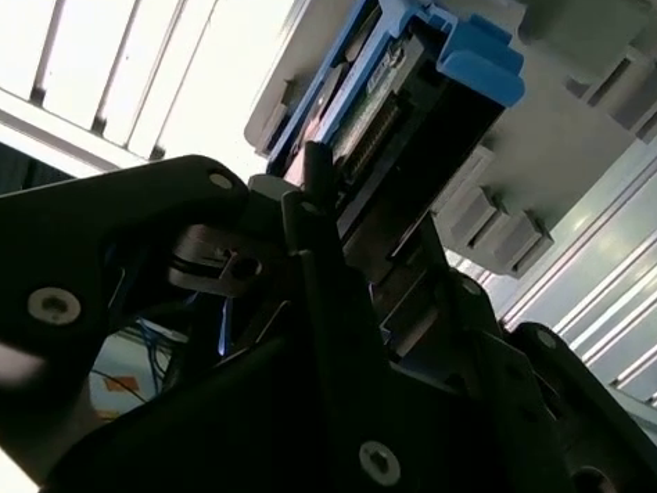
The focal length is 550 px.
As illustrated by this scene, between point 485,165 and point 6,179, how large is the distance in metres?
1.253

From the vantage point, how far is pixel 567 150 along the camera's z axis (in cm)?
33.2

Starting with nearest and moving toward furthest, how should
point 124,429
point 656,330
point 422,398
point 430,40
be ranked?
1. point 124,429
2. point 422,398
3. point 430,40
4. point 656,330

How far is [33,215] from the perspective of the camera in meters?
0.082

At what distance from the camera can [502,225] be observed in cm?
33.8

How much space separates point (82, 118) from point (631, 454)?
0.338 m

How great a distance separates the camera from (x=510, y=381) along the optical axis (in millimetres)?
94

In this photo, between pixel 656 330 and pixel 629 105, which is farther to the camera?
pixel 656 330

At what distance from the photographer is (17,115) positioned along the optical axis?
337 mm

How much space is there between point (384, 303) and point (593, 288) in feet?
1.022

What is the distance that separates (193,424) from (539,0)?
16.9 cm

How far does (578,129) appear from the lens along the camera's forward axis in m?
0.325

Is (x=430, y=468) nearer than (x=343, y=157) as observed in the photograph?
Yes

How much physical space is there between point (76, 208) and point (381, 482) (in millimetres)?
62

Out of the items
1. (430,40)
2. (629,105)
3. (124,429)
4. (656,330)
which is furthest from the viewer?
(656,330)

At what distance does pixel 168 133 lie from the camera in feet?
1.125

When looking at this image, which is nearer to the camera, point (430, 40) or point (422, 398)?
point (422, 398)

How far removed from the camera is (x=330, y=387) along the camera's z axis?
2.94 inches

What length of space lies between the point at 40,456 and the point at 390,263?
0.099m

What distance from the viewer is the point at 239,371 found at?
0.079 metres

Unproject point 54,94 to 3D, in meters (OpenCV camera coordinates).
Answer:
(-0.168, -0.093, 0.330)

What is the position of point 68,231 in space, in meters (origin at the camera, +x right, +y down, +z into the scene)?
(-0.040, -0.002, 0.082)

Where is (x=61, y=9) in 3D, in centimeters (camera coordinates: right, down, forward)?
(-15.1, -13.5, 30.4)
